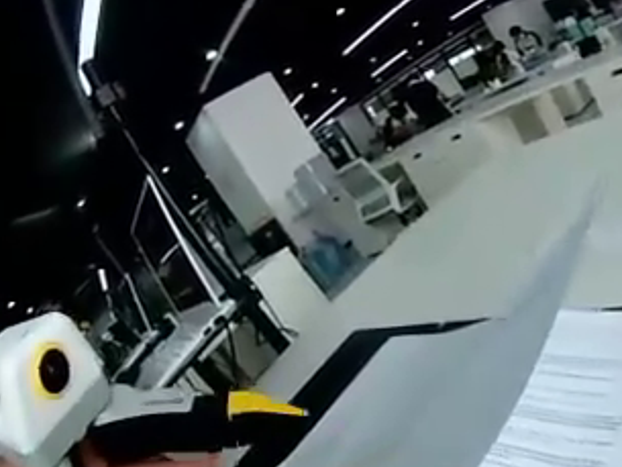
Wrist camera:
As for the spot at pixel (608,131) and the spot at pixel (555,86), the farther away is the spot at pixel (555,86).
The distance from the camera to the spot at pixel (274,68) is 17.6 feet.
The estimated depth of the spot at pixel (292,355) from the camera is 2.3 feet.
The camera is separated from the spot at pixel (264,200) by 15.1 feet.
